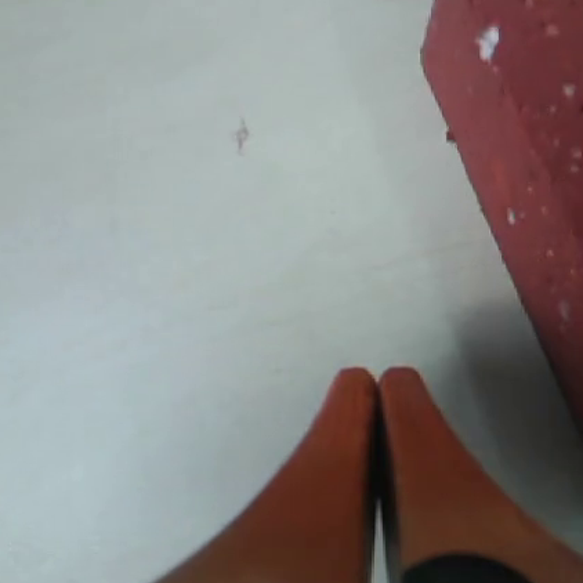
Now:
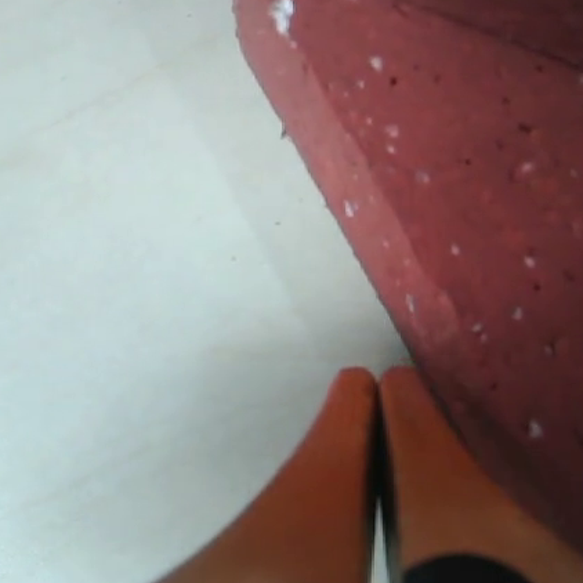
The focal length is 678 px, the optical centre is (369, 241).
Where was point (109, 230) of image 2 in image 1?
hidden
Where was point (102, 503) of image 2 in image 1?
[427, 277]
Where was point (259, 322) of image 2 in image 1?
hidden
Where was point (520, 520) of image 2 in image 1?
on the gripper
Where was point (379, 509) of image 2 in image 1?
on the gripper
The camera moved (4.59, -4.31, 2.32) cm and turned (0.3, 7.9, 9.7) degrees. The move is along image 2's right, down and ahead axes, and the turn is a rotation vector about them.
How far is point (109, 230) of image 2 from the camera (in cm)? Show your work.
In image 1: hidden, so can't triangulate
Depth by eye ≈ 14.4 cm
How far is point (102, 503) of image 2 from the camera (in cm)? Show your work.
In image 1: (427, 277)
Lens distortion: small
Corrected for the turn = (427, 277) rotated by (-0.3, -7.9, -9.7) degrees = (339, 278)
Shift in x = 339 − 102 = 237 px
Pixels from centre = 339 − 369 = -30 px
Depth = (focal length × move right − pixels from centre × move ahead) ÷ shift = (678 × 4.59 − (-30) × 2.32) ÷ 237 = (3112.02 − (-69.6)) ÷ 237 = 3181.62 ÷ 237 = 13.4 cm
